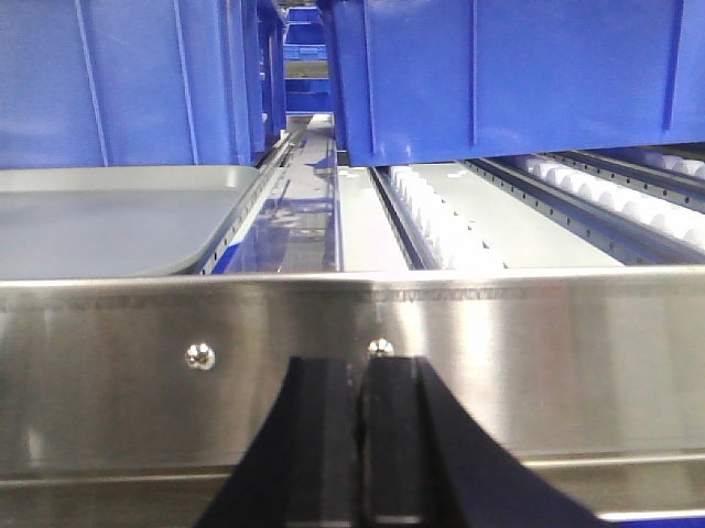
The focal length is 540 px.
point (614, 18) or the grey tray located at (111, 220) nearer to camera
The grey tray located at (111, 220) is in front.

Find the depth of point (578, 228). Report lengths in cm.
That's 47.0 cm.

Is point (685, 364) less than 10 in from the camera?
Yes.

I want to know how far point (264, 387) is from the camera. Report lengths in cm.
I'd estimate 18.3 cm.

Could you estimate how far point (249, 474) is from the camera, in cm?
7.3 cm.

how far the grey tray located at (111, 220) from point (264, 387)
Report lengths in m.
Approximately 0.209 m.

